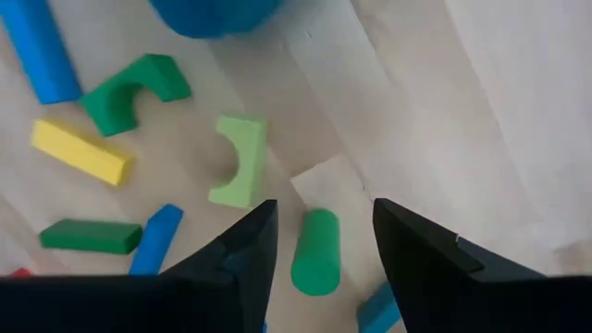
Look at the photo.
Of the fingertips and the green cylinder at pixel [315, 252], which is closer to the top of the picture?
The fingertips are nearer the top of the picture than the green cylinder at pixel [315, 252].
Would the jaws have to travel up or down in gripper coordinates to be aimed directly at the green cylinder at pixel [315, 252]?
Move the gripper down.
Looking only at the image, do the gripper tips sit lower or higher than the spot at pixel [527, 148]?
The gripper tips are lower in the image.
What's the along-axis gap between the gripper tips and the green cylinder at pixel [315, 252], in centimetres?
5.6 cm or so.
